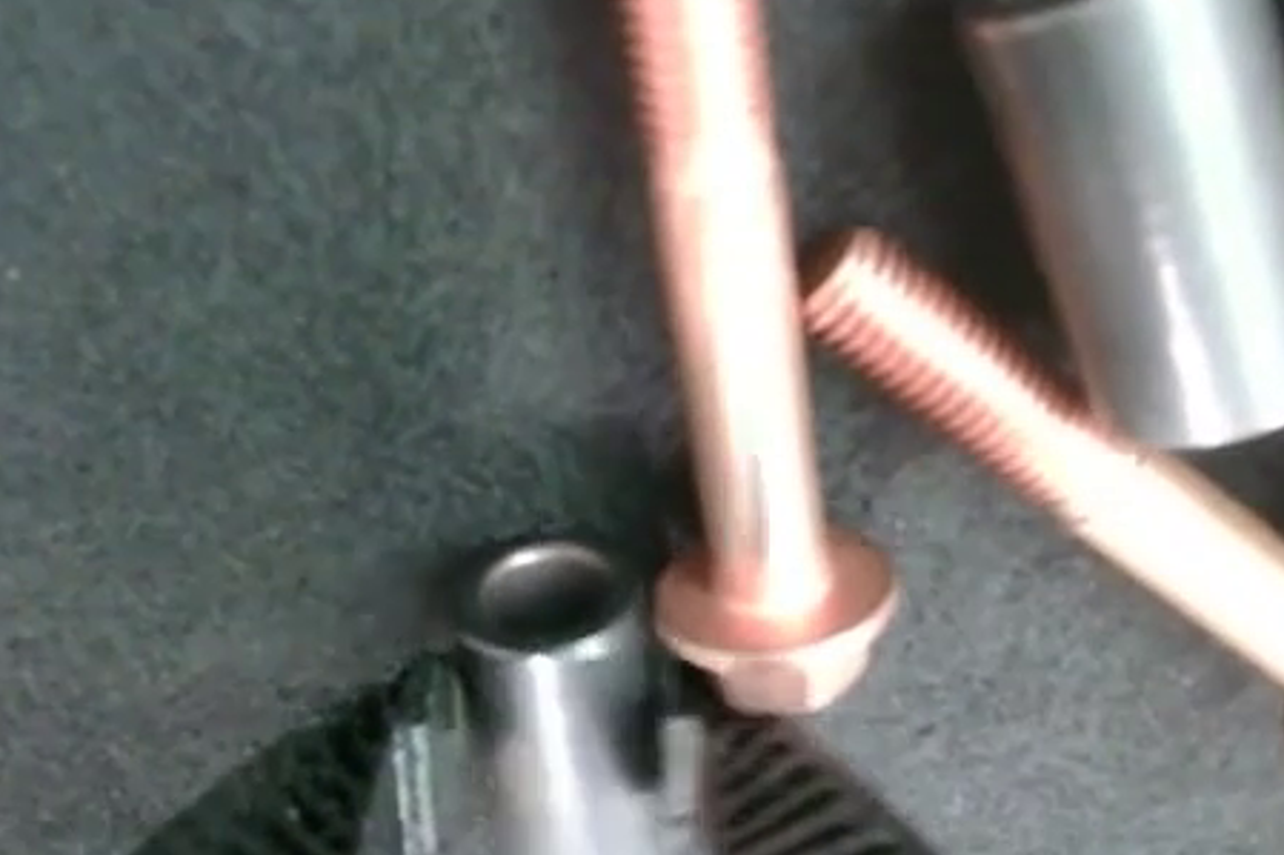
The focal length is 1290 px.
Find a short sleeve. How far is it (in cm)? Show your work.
Position in the image: (567, 733)
Edges: (481, 749), (680, 696)
Size in the image = sqrt((680 - 481)^2 + (749 - 696)^2) = 206 px
Real size ≈ 2.0 cm
Distance = focal length * real size / size in the image = 1290 * 2.0 / 206 = 12.5 cm
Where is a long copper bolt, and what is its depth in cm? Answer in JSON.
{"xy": [719, 244], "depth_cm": 9.6}
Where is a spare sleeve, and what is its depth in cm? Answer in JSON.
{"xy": [1142, 175], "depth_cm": 8.4}
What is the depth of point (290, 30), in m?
0.098
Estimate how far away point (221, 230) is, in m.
0.108
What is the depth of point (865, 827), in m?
0.102
